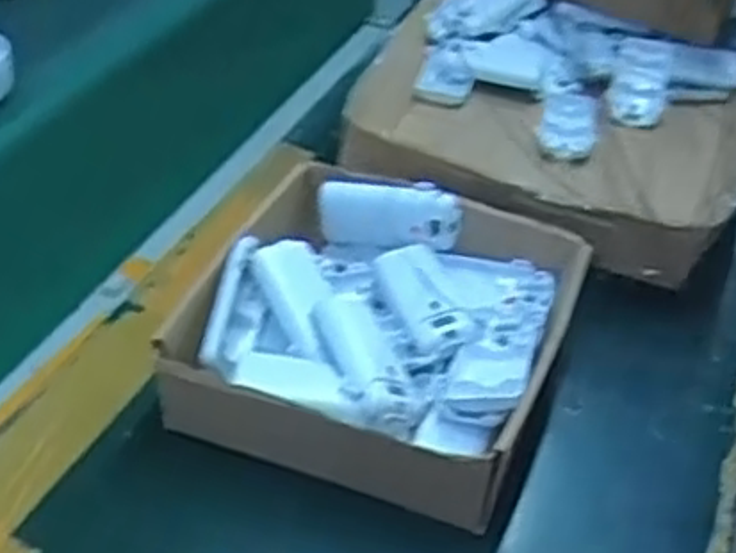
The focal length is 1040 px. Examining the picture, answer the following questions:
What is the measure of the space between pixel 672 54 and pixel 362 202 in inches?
16.59

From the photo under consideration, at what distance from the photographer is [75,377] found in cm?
66.4

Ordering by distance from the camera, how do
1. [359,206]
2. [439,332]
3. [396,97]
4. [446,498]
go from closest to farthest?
[446,498] < [439,332] < [359,206] < [396,97]

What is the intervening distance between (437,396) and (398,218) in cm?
14.2

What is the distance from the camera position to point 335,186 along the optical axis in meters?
0.69

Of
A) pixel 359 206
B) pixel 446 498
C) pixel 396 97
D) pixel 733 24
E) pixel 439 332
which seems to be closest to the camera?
pixel 446 498

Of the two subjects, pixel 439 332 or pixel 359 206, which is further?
pixel 359 206

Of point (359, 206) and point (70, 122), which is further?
point (70, 122)

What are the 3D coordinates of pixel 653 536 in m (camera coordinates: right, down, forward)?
(0.160, 0.146, 0.573)

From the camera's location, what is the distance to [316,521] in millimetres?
591

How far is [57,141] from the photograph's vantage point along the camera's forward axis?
1.12 meters

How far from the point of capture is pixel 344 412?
1.880 ft

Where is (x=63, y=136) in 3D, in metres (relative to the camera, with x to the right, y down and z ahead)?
(-0.324, -0.148, 1.122)

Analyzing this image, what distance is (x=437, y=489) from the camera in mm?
548

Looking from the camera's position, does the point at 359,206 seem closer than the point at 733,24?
Yes

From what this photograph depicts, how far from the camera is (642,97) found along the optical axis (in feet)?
3.06

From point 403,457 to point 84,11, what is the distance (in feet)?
2.47

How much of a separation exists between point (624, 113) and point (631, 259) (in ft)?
0.85

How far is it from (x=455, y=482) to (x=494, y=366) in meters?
0.10

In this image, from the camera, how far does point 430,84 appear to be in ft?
3.02

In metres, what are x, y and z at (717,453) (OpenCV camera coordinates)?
(0.215, 0.109, 0.629)

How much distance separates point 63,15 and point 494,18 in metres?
0.45

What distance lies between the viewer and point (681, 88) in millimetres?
950
